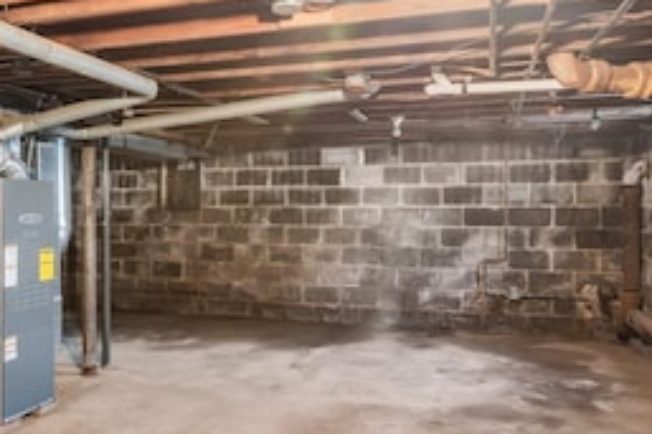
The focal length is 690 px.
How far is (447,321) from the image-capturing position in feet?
23.0

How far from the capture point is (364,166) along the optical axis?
23.6ft

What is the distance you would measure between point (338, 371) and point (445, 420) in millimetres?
1214

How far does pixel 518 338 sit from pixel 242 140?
332cm

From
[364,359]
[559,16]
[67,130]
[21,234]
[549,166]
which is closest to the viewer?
[559,16]

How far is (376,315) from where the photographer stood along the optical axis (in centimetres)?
716

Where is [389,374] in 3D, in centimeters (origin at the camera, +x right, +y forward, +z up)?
(42, 509, -113)

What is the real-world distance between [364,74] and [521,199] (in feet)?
10.8

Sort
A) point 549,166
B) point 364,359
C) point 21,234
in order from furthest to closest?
point 549,166, point 364,359, point 21,234

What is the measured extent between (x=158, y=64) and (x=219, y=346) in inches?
116

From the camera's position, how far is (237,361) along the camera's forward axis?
5.40 meters

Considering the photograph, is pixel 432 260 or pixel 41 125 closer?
pixel 41 125

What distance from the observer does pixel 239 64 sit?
386 centimetres

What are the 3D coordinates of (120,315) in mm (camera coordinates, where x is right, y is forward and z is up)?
(-2285, 7361, -1077)

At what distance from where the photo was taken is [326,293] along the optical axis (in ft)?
23.8

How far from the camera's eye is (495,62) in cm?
363

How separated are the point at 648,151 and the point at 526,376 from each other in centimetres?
245

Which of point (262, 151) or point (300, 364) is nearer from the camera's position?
point (300, 364)

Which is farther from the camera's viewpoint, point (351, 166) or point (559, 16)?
point (351, 166)

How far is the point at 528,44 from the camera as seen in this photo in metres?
3.64

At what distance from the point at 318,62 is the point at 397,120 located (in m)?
1.84

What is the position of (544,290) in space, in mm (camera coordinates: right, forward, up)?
(2017, 6842, -683)

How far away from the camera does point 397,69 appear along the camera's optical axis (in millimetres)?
4136
